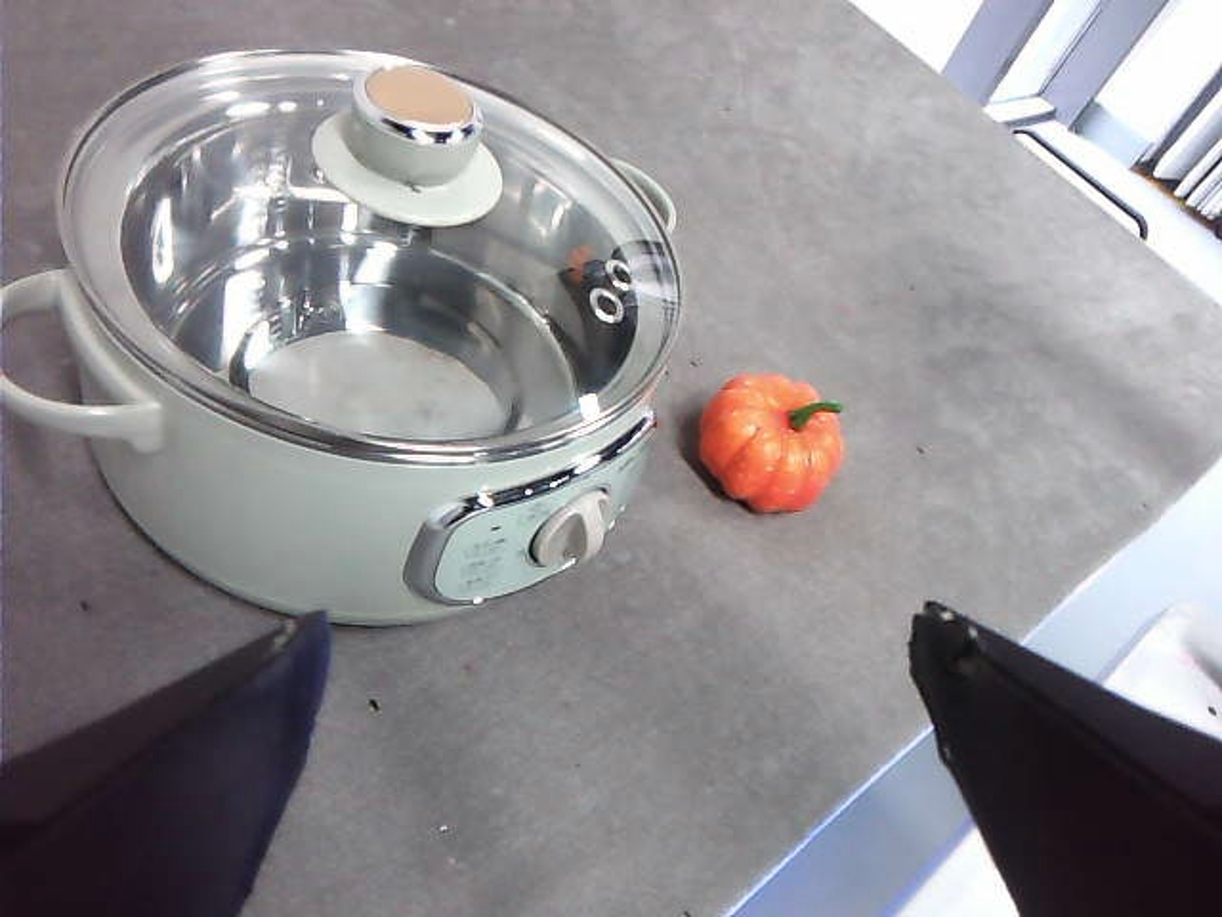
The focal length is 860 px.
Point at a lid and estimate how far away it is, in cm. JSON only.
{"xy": [373, 247], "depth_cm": 45.4}
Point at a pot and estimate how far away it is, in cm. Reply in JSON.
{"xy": [285, 518], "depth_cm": 30.9}
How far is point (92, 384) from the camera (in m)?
0.308
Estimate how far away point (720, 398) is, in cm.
49.8
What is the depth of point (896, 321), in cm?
67.4
